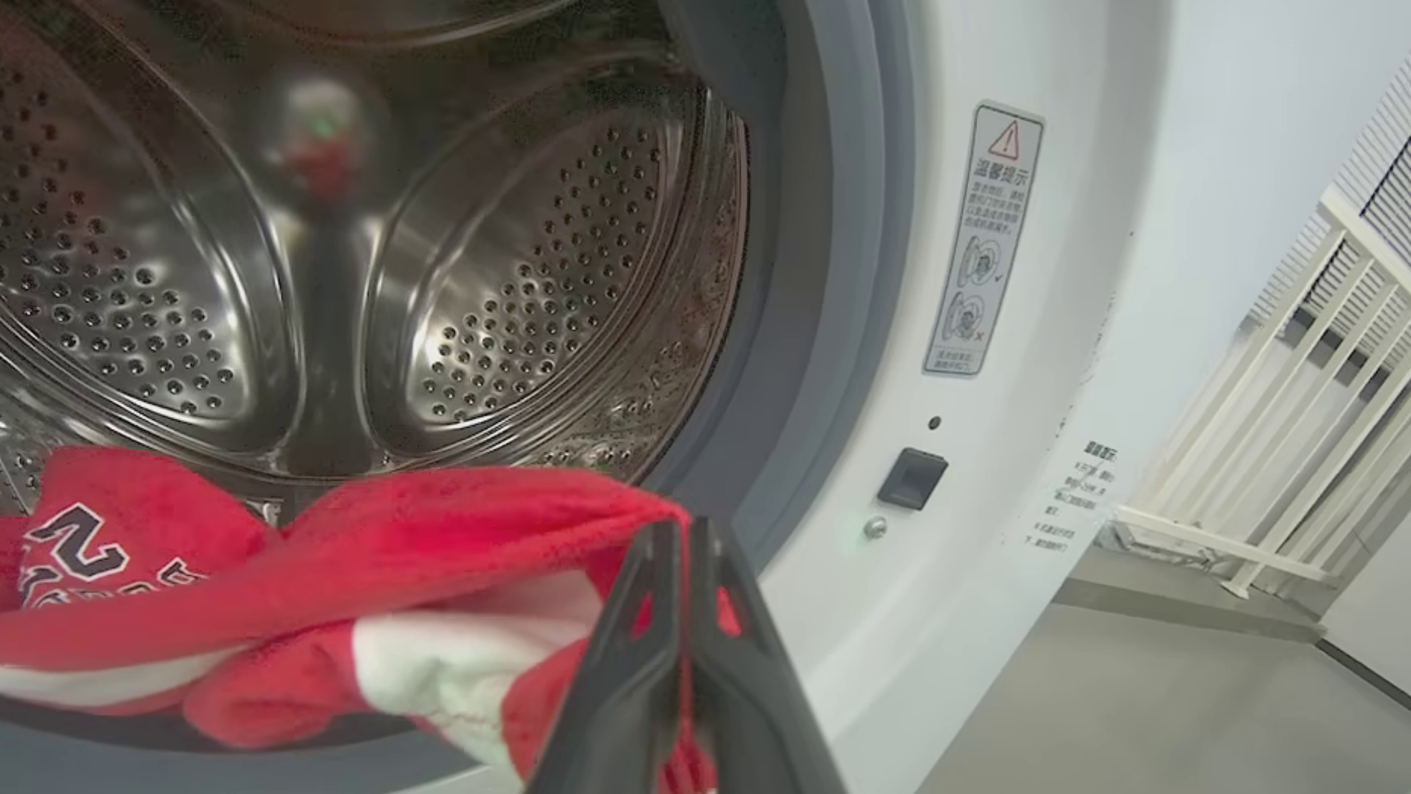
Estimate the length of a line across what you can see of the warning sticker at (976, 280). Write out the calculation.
True size ≈ 8.0 cm
Opposite edges: (957, 375), (1012, 109)
Size in the image = √((1012 − 957)² + (375 − 109)²) = 272 px
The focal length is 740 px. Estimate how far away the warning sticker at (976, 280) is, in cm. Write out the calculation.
Distance from the camera = focal length × true size ÷ size in the image = 740 × 8.0 ÷ 272 = 21.8 cm
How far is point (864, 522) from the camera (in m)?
0.256
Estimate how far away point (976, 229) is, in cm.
21.3
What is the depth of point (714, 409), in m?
0.248
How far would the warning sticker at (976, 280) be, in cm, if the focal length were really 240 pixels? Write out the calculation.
Distance from the camera = focal length × true size ÷ size in the image = 240 × 8.0 ÷ 272 = 7.1 cm
